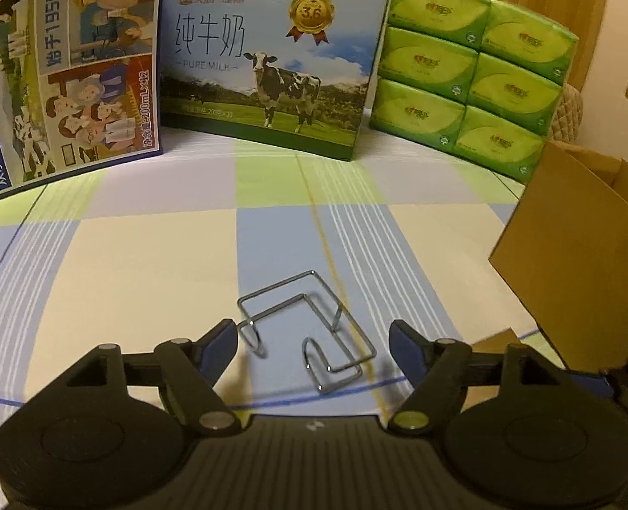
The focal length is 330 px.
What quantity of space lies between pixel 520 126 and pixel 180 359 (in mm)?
477

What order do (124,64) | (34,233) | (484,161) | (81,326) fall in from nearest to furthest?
(81,326) → (34,233) → (124,64) → (484,161)

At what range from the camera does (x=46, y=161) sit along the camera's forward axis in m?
0.248

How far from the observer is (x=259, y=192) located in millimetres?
302

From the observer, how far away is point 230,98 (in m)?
0.344

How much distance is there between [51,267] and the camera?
197mm

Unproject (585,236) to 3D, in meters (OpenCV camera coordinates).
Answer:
(0.192, -0.011, 0.176)

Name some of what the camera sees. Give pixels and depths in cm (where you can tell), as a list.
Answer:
- checked cloth [145,265]: 21.8 cm
- bent wire rack [307,327]

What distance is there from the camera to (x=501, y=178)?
1.382ft

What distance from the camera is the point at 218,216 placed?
10.59 inches

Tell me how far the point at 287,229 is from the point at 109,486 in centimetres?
24.0

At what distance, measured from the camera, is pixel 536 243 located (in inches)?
8.77

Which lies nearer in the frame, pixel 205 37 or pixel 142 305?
pixel 142 305

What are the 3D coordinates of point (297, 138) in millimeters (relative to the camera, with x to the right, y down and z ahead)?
(-19, -133, 363)

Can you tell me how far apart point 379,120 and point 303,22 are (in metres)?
0.210

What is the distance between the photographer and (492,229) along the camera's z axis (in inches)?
12.57

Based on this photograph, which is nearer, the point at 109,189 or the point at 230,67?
the point at 109,189

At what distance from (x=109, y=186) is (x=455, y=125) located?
437 millimetres
